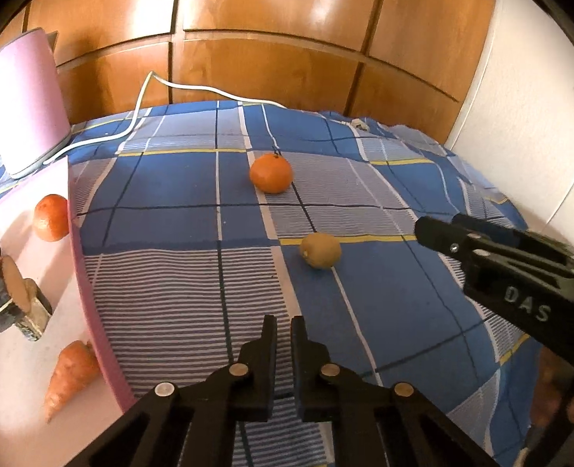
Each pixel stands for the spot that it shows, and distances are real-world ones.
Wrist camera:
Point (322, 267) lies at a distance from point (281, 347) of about sixty-four millimetres.
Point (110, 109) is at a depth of three hundred forty-nine millimetres.
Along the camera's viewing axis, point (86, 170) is two hundred seven millimetres out.
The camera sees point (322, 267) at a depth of one hundred sixty-four millimetres.
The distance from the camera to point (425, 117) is five hundred forty-two millimetres.
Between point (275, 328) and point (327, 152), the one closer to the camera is point (275, 328).
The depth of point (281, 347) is one hundred twenty-two millimetres.
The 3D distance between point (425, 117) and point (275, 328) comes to seven hundred seven millimetres.
